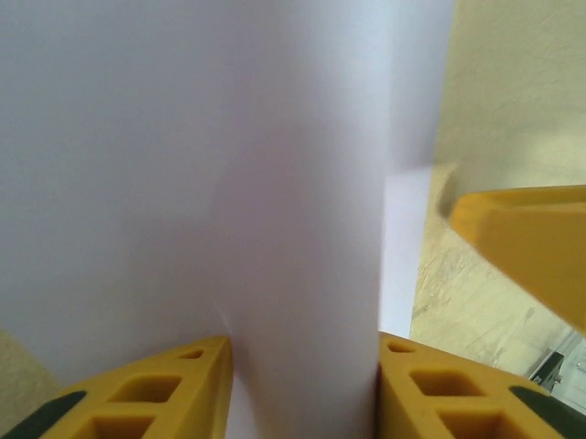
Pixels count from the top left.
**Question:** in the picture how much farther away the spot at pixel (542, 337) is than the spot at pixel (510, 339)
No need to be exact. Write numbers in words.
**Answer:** nine centimetres

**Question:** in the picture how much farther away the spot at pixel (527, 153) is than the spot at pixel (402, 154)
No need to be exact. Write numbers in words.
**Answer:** eight centimetres

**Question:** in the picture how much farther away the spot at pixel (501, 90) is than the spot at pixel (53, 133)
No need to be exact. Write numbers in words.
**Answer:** ten centimetres

